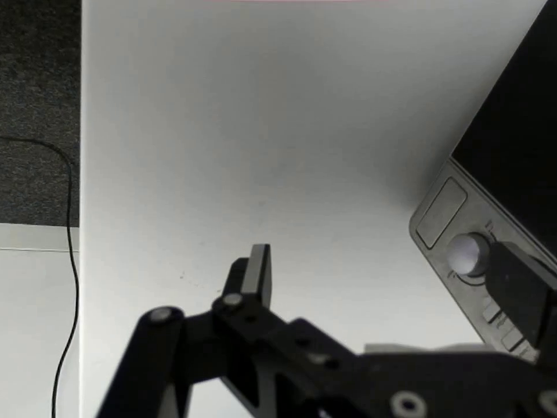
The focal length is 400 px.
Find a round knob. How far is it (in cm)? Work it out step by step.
Pixel: (469, 248)
Edges: (468, 233), (468, 275)
Size in the image = 275 - 233 = 42 px
Physical size ~ 3.0 cm
Depth = focal length * physical size / size in the image = 400 * 3.0 / 42 = 28.6 cm
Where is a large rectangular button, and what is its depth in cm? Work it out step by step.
Pixel: (451, 198)
Edges: (422, 240), (459, 185)
Size in the image = sqrt((459 - 422)**2 + (240 - 185)**2) = 66 px
Physical size ~ 5.7 cm
Depth = focal length * physical size / size in the image = 400 * 5.7 / 66 = 34.5 cm
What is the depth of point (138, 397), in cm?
7.8
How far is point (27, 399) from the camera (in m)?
1.013
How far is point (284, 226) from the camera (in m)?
0.345
